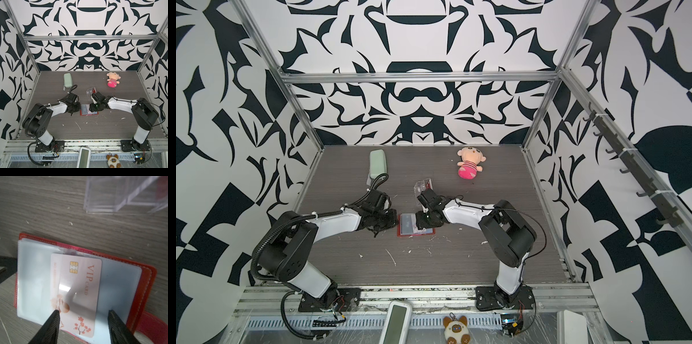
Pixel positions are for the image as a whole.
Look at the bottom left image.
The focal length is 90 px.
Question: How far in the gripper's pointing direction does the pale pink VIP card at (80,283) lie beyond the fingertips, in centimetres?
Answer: 1.5cm.

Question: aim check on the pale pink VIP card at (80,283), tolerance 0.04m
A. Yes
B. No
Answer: A.

